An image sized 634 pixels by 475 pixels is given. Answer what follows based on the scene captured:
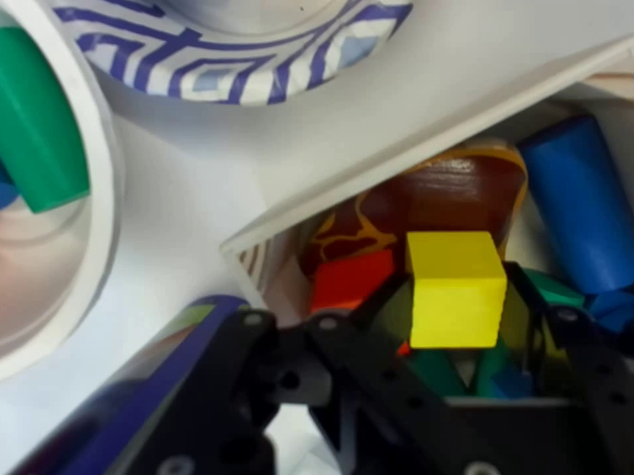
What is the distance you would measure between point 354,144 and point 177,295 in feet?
0.348

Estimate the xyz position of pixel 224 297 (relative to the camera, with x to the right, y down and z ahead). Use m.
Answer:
(-0.041, 0.027, 0.219)

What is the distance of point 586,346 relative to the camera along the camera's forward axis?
4.00 inches

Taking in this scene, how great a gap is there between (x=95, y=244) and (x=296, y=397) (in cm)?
9.1

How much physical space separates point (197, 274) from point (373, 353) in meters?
0.137

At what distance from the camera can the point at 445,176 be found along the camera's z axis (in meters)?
0.164

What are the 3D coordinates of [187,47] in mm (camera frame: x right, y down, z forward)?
(-46, -68, 179)

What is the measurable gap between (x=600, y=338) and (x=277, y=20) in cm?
15.6

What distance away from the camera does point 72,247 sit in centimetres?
21.5

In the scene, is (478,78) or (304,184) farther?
(304,184)

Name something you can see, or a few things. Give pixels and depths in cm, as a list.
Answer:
- white bowl (105, 198): 15.3 cm
- yellow cube (457, 290): 14.7 cm

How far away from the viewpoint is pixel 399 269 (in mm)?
168

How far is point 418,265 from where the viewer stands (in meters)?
0.154

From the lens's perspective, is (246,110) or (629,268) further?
(246,110)

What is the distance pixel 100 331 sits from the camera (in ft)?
0.784

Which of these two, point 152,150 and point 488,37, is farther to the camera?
point 152,150

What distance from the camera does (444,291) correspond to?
0.485 ft

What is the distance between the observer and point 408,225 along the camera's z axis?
0.172 m
